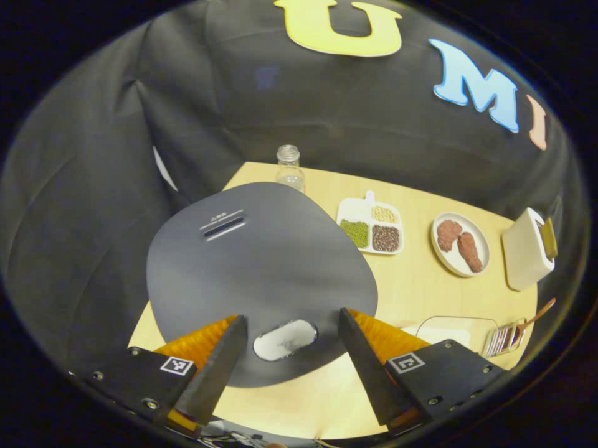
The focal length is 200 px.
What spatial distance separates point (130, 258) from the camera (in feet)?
1.85

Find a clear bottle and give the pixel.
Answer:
(289, 165)

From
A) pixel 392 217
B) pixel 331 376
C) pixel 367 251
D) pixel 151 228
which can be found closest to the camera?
pixel 331 376

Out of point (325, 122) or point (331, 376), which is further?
point (325, 122)

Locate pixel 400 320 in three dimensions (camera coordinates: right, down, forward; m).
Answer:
(0.208, 0.217, 0.319)

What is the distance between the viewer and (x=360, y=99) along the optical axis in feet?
1.42

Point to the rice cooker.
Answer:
(259, 274)

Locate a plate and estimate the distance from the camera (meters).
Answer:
[460, 244], 0.419 meters

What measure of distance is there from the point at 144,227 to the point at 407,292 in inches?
34.78

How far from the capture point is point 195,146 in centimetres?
60.9

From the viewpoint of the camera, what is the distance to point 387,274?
1.295 feet

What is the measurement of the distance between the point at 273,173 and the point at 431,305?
619mm

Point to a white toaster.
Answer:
(526, 256)

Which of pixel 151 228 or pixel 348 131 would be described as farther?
pixel 151 228

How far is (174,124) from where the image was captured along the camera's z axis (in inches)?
20.42

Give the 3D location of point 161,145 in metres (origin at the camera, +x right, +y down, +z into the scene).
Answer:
(-0.523, -0.350, 0.572)

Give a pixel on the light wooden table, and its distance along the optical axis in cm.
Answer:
[427, 292], 35.5 cm

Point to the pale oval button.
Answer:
(285, 340)

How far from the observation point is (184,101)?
0.46 m

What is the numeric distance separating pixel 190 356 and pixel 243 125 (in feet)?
2.23

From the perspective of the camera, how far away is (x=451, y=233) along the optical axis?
446 mm

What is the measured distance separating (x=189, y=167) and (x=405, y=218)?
0.80m

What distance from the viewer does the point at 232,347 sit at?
0.336 ft
